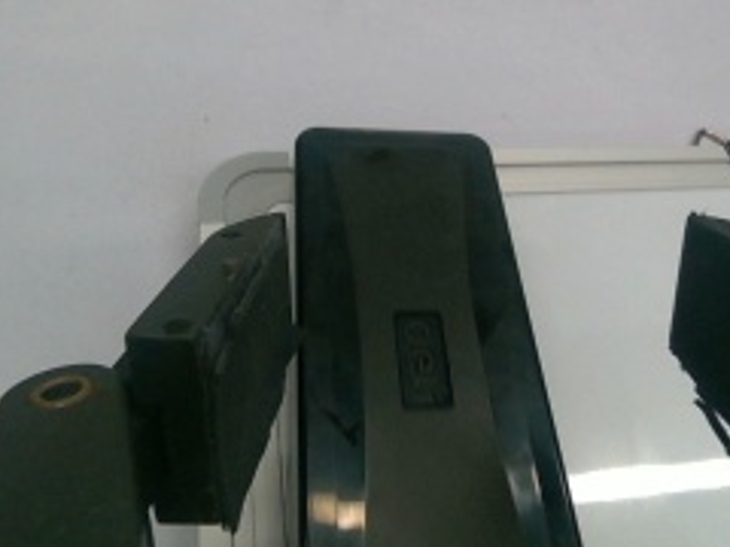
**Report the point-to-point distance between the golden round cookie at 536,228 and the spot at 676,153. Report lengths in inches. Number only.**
Not in frame

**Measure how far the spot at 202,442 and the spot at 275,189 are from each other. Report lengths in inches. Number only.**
4.7

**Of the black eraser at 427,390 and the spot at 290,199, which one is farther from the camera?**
spot at 290,199

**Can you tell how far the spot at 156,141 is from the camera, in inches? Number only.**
8.1

